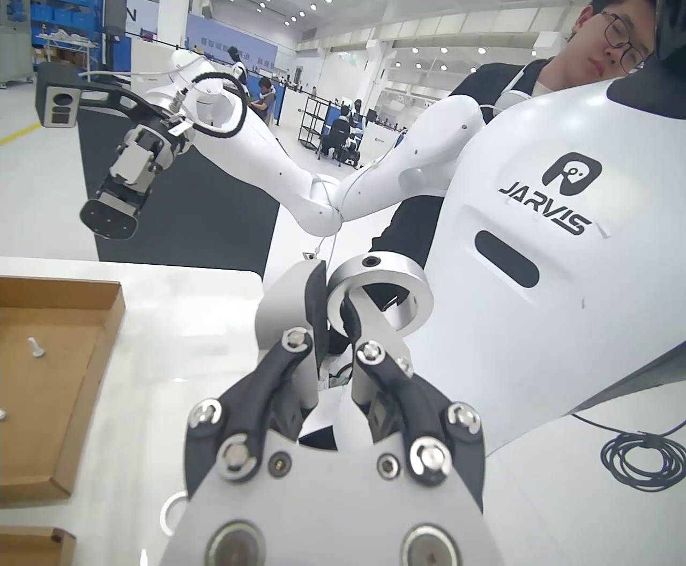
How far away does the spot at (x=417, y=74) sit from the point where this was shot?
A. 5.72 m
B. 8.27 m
A
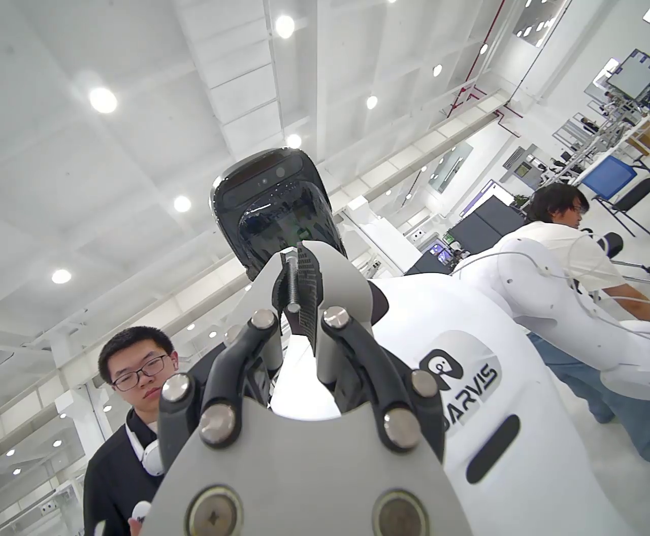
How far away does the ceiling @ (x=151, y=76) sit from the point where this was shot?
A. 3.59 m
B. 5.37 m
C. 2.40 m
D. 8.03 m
C
